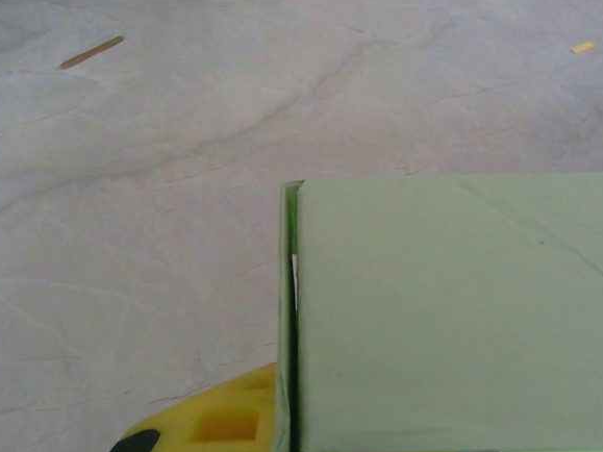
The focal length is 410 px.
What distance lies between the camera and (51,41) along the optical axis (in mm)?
234

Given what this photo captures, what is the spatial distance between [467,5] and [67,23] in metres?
0.265

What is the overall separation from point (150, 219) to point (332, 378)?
0.142m

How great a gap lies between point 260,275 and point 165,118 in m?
0.102

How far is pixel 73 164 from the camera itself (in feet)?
0.633

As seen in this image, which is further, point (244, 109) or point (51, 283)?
point (244, 109)

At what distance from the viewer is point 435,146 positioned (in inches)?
8.67

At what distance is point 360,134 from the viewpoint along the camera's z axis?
21.9cm

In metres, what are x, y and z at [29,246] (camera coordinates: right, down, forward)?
(-0.115, 0.009, 0.171)

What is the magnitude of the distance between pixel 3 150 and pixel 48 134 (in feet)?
0.069

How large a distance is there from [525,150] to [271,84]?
0.145m

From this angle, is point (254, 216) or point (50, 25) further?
point (50, 25)

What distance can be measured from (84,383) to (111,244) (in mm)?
57

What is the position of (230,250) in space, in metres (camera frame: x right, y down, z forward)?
(-0.031, 0.011, 0.178)

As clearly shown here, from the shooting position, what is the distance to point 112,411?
0.142 metres

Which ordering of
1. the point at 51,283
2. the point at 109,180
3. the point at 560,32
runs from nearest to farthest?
the point at 51,283 < the point at 109,180 < the point at 560,32

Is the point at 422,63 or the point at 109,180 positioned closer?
the point at 109,180

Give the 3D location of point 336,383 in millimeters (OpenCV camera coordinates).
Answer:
(5, 24, 63)

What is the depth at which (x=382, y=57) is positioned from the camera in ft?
0.829

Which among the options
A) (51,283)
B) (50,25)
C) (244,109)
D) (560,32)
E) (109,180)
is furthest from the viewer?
(560,32)

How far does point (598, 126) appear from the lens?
0.787ft

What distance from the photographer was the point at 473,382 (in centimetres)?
6.3

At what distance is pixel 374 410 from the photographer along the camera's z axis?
0.060 metres
